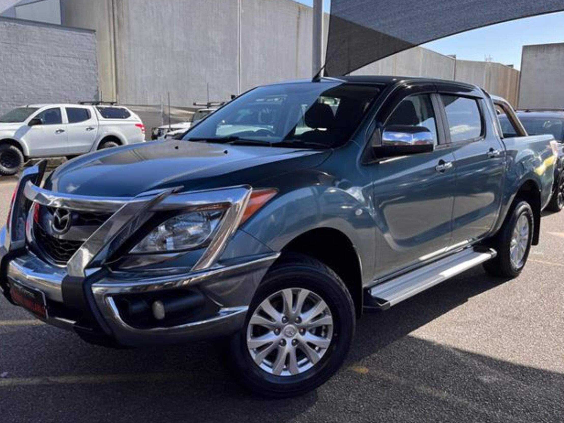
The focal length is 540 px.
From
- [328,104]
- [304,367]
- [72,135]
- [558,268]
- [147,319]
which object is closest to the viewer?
[147,319]

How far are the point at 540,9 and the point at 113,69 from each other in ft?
62.8

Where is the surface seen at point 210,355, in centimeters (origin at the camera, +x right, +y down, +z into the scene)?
(-50, 100, 374)

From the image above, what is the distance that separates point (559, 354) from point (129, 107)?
68.7ft

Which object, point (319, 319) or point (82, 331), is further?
point (319, 319)

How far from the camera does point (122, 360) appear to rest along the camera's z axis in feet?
12.0

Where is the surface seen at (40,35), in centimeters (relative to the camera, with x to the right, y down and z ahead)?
(-801, -581, 1794)

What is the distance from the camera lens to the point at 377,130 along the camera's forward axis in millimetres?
3744

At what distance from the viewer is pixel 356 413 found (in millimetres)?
3053

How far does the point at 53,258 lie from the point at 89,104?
643 inches

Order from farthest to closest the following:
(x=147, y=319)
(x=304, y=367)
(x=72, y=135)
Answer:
(x=72, y=135), (x=304, y=367), (x=147, y=319)

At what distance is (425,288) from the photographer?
3942mm

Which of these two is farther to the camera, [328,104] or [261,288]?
[328,104]

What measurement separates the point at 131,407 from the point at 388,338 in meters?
1.96

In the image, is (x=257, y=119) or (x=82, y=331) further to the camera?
(x=257, y=119)

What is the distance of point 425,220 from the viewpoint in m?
4.11

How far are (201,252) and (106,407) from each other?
1.16m

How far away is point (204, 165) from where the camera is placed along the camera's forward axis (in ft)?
10.3

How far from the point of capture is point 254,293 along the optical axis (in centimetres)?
287

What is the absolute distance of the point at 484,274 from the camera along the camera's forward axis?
5797 mm

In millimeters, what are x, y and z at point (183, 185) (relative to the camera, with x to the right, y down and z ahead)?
(-509, -135, 2798)

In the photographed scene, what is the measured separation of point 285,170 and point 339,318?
0.96 m

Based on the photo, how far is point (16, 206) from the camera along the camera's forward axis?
11.4 ft
